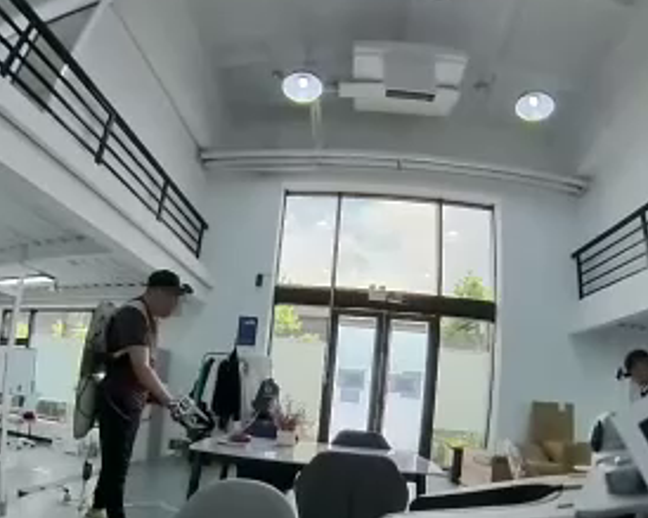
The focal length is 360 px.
Question: distance camera the surface at [171, 133]
Options: 24.9 ft | 11.5 ft | 16.9 ft | 36.5 ft
Answer: 16.9 ft

Question: If I drew a straight line from the surface at [521, 306] to the surface at [535, 426], how long would it be?
Options: 2.2 ft | 3.6 ft | 1.3 ft | 6.0 ft
Answer: 6.0 ft

Question: Camera-to-surface at [521, 306] range?
Options: 17.0 ft | 36.1 ft | 8.0 ft
Answer: 17.0 ft

